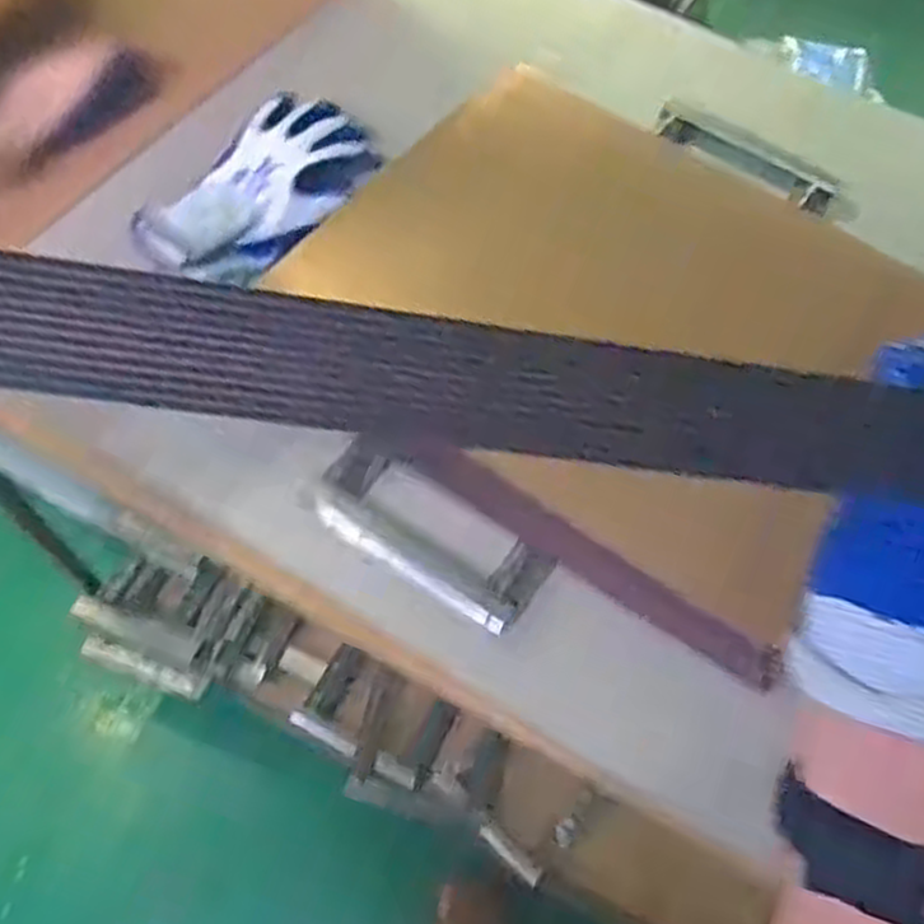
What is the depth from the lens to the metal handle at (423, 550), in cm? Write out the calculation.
Opposite edges: (325, 469), (528, 604)
Real size across the view ~ 17.2 cm
Size in pixels = sqrt((528 - 325)**2 + (604 - 469)**2) = 244 px
Focal length ~ 980 px
Depth = focal length * real size / size in pixels = 980 * 17.2 / 244 = 69.1 cm
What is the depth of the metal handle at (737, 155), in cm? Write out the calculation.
Opposite edges: (658, 112), (838, 204)
Real size across the view ~ 18.5 cm
Size in pixels = sqrt((838 - 658)**2 + (204 - 112)**2) = 202 px
Depth = focal length * real size / size in pixels = 980 * 18.5 / 202 = 89.8 cm
